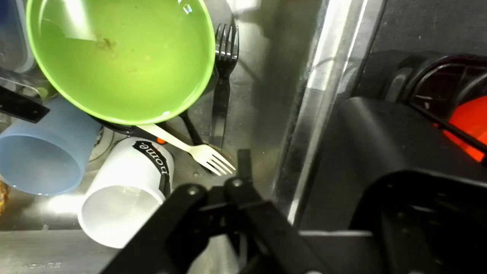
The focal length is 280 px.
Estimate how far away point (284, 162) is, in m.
0.253
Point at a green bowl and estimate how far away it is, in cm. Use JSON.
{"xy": [163, 72], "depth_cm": 28.8}
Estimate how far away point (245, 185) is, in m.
0.122
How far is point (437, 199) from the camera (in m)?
0.111
